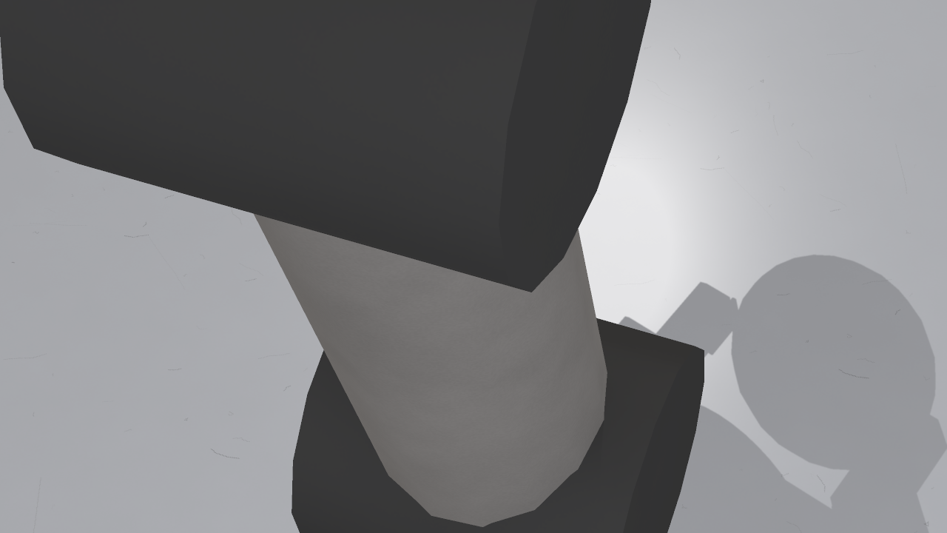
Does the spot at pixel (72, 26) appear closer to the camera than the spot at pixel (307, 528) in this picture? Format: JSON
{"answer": true}
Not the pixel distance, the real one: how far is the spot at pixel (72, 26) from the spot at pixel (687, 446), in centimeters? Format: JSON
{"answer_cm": 33.0}
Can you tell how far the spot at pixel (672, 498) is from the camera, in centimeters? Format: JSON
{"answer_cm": 66.1}
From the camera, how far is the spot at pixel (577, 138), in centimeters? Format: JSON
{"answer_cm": 40.9}
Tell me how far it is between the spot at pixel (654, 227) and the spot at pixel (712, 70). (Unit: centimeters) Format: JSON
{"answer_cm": 10.8}
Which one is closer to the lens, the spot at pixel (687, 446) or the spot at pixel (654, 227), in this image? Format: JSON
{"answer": "spot at pixel (687, 446)"}
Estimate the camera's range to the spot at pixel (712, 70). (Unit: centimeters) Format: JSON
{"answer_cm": 99.6}
